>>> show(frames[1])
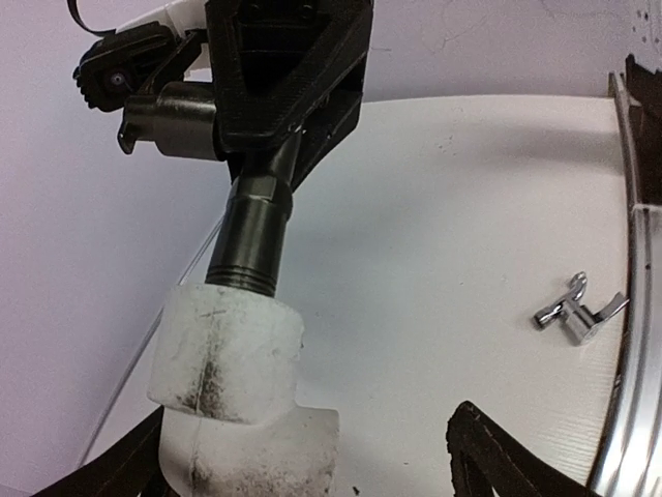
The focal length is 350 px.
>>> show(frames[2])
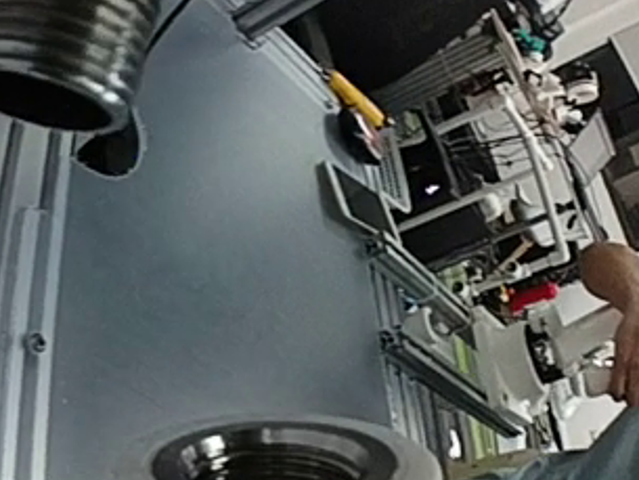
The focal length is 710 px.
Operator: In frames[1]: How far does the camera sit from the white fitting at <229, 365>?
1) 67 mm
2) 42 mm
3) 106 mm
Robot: 1
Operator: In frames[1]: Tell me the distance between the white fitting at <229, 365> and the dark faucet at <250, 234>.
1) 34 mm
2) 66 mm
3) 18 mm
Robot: 1
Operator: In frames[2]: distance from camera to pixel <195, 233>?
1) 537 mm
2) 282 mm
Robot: 1
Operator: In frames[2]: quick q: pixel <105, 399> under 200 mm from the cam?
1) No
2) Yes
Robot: 1
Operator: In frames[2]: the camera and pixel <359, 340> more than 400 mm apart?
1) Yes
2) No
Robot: 1
